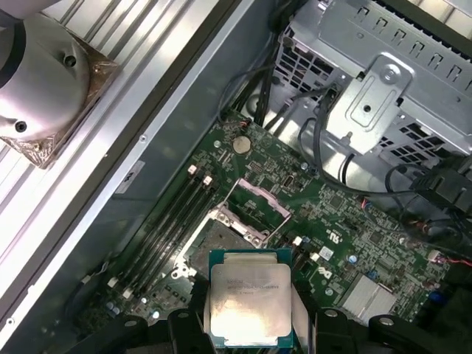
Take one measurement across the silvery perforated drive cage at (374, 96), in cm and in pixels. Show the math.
Actual size ~ 12.7 cm
Opposite edges: (345, 145), (418, 24)
Size in pixels = sqrt((418 - 345)**2 + (145 - 24)**2) = 141 px
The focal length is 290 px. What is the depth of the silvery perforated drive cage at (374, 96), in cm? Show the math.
Distance from the camera = focal length * actual size / size in pixels = 290 * 12.7 / 141 = 26.1 cm
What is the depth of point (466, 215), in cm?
25.0
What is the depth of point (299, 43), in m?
0.259
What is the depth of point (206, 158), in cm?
33.1
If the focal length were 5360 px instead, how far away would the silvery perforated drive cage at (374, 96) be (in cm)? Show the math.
Distance from the camera = focal length * actual size / size in pixels = 5360 * 12.7 / 141 = 482.8 cm
